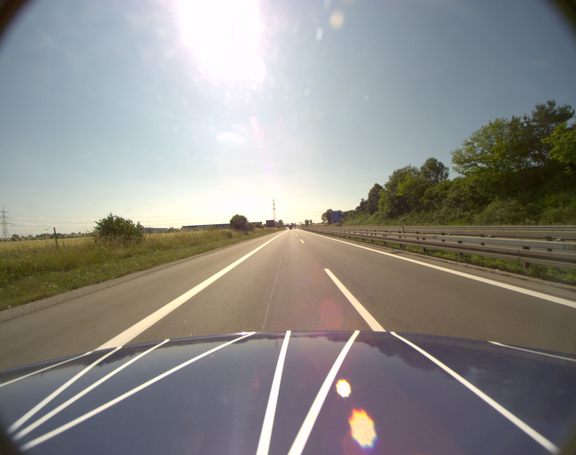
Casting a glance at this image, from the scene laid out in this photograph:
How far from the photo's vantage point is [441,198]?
3463 centimetres

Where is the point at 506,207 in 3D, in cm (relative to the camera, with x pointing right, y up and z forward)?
(2459, 255, 2289)

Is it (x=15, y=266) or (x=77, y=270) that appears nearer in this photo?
(x=15, y=266)

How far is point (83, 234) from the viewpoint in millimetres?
10352

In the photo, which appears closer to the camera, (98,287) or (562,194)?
(98,287)

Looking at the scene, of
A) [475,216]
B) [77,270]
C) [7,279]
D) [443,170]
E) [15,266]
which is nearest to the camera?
[7,279]

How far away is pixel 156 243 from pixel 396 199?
165 feet

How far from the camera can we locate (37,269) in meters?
6.94

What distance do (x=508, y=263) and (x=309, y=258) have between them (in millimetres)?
7003

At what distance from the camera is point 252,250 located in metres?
15.1

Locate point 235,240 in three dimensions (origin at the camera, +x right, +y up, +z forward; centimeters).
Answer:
(-725, -148, 2721)

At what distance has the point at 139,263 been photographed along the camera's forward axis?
1040cm

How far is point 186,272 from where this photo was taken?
8.09 meters

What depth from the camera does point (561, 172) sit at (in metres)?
22.0

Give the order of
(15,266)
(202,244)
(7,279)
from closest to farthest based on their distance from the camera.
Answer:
(7,279)
(15,266)
(202,244)

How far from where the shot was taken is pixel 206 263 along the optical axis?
10031mm

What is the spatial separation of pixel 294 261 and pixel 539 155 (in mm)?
33121

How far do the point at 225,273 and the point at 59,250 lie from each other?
827 cm

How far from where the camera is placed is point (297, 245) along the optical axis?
1787 cm

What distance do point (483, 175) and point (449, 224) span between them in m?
7.50

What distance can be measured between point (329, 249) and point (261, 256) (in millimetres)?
4785

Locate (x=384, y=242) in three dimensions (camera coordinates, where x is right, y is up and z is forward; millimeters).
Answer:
(6195, -858, 13190)

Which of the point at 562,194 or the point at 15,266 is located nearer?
the point at 15,266
